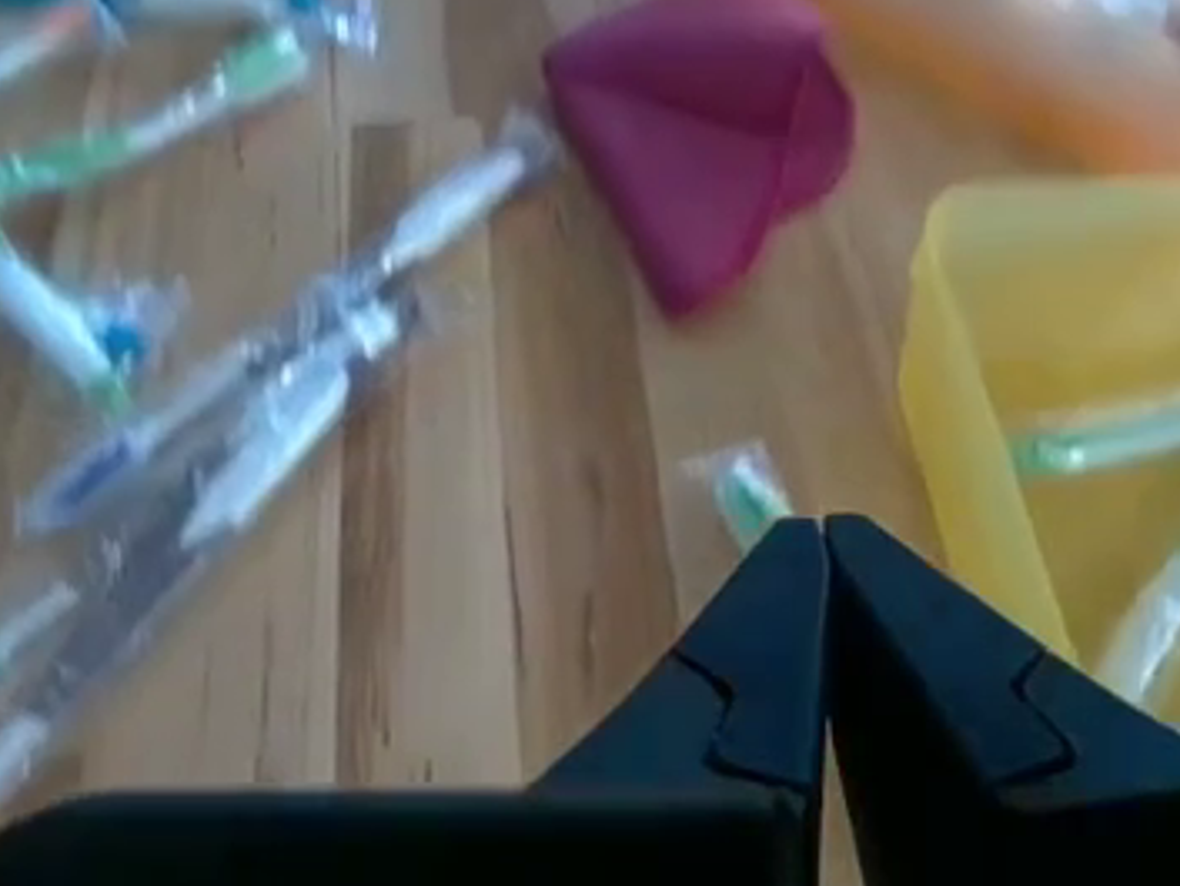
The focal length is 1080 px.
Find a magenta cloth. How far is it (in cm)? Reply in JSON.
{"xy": [700, 98], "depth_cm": 37.4}
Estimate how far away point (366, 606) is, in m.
0.280
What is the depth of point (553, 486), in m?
0.305
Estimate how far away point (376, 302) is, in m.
0.325
